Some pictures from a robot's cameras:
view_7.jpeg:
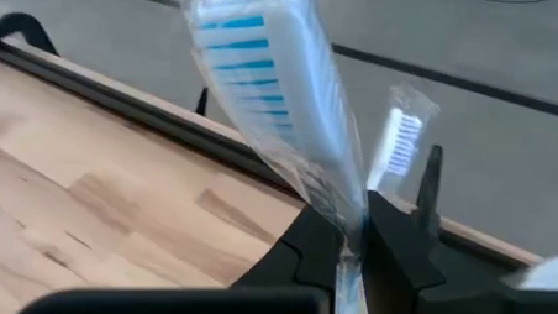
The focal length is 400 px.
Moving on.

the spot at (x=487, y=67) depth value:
1.81 metres
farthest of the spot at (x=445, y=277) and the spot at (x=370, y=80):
The spot at (x=370, y=80)
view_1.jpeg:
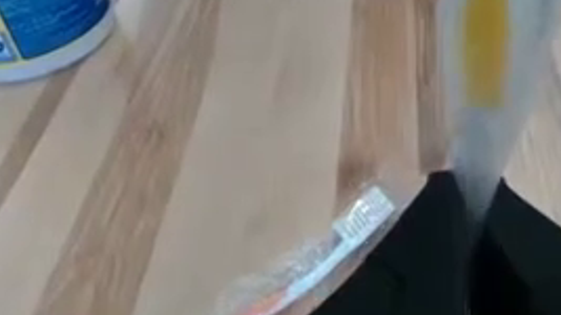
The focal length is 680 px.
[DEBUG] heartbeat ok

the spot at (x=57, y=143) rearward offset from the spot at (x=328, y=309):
0.36 metres
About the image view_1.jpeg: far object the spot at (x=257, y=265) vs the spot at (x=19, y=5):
The spot at (x=19, y=5)
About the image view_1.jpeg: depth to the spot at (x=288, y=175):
0.37 metres
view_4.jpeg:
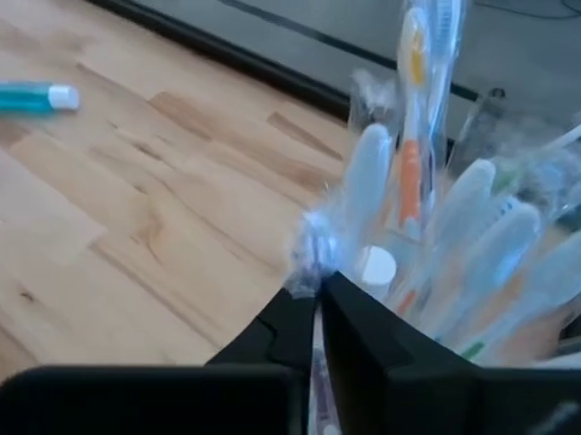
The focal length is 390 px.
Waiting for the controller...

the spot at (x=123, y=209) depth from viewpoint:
0.33 metres
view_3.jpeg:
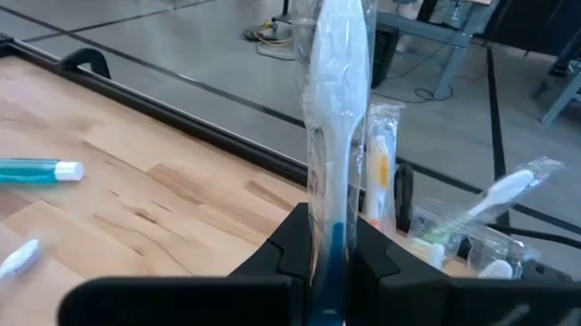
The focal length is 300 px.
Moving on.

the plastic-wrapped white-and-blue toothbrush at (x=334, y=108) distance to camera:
0.07 metres
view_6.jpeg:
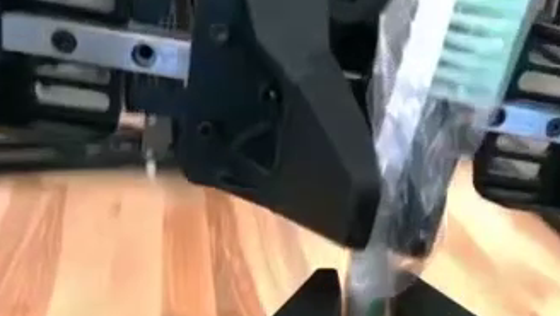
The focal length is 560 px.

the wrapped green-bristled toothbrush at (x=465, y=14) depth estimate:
0.09 metres
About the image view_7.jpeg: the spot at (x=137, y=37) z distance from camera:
2.25 metres
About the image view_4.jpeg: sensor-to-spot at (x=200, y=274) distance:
0.29 metres
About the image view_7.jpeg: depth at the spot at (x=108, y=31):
2.32 metres
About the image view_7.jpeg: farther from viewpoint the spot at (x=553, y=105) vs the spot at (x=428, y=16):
The spot at (x=428, y=16)
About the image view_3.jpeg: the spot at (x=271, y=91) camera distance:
2.50 metres
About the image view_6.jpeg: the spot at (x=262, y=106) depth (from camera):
0.14 metres
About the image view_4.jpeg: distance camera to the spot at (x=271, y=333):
0.07 metres
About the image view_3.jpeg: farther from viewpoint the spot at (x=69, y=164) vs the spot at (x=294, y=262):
The spot at (x=69, y=164)
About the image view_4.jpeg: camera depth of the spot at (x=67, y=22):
0.49 metres
